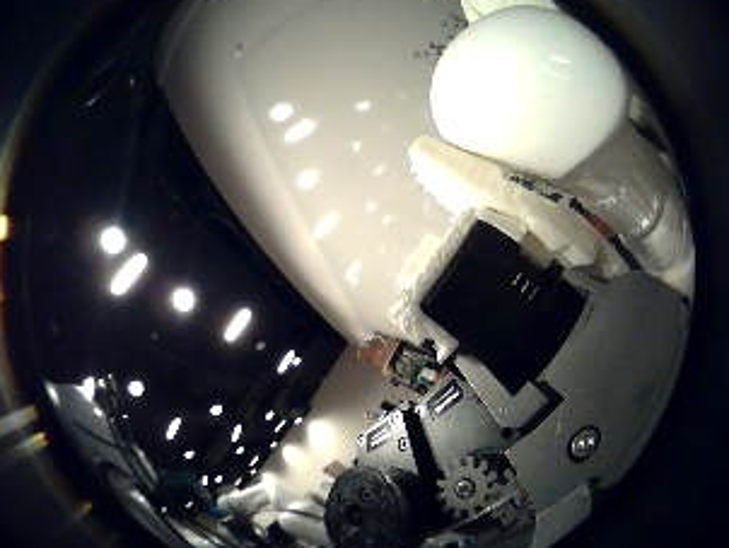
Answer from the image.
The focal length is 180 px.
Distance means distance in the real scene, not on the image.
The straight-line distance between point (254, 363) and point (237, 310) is 4.8 ft.
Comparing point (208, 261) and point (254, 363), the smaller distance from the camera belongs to point (208, 261).
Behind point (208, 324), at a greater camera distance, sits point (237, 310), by 1.7 ft.
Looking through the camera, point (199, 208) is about 7.5 ft away.
